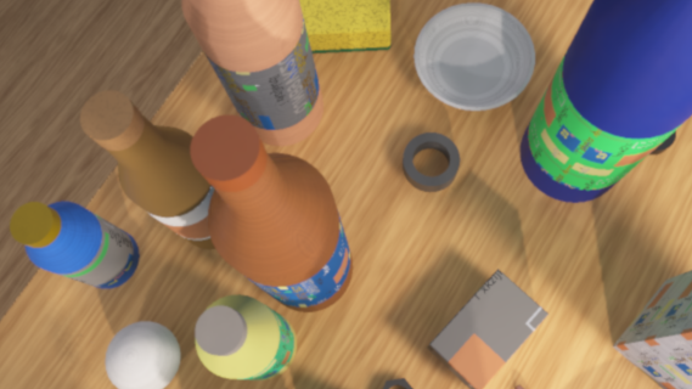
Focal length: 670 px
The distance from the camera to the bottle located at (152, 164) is forty-one centimetres.
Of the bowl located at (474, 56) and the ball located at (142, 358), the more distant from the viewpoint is the bowl.
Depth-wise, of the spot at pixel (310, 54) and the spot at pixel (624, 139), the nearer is the spot at pixel (624, 139).
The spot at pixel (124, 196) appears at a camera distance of sixty centimetres.
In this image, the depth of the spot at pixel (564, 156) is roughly forty-nine centimetres.
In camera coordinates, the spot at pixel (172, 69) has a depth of one hundred forty-eight centimetres.
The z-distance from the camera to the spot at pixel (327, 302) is fifty-four centimetres.
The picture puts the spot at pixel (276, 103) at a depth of fifty-two centimetres.
